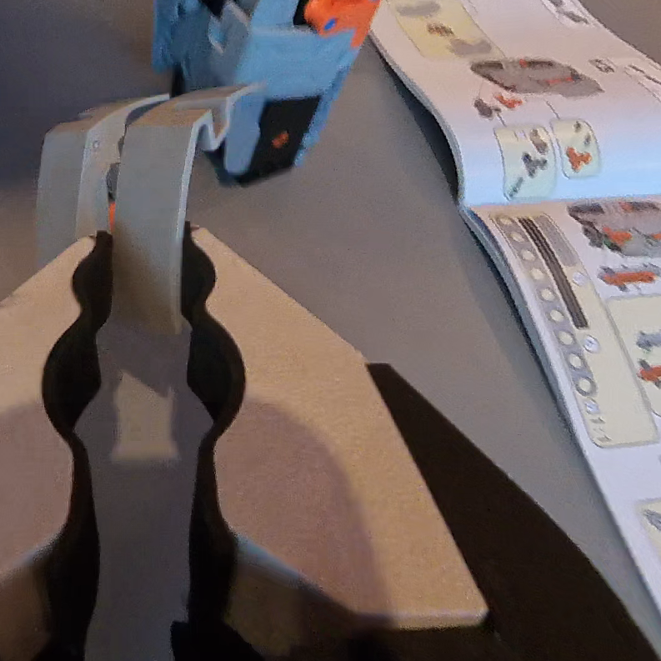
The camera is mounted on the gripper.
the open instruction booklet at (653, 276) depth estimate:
28.6 cm
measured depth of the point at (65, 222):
15.0 cm
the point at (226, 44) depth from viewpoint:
19.6 cm
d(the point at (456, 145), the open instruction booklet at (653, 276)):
8.5 cm
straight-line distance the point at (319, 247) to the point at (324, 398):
16.3 cm
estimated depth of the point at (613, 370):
25.9 cm
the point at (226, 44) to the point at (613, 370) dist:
16.8 cm
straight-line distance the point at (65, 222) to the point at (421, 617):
12.0 cm
